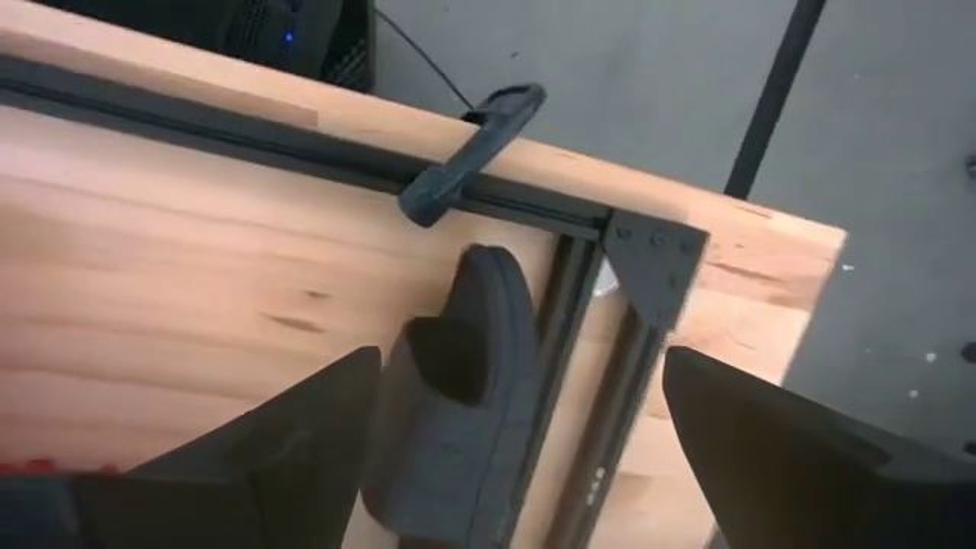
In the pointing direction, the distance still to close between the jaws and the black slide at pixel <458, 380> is 90 millimeters.
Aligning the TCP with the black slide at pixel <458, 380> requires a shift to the left.
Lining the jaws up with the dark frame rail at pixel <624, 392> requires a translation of 74 millimeters to the right and 112 millimeters down.
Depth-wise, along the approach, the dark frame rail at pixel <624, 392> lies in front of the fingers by 156 millimeters.
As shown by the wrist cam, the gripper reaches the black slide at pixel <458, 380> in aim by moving down.
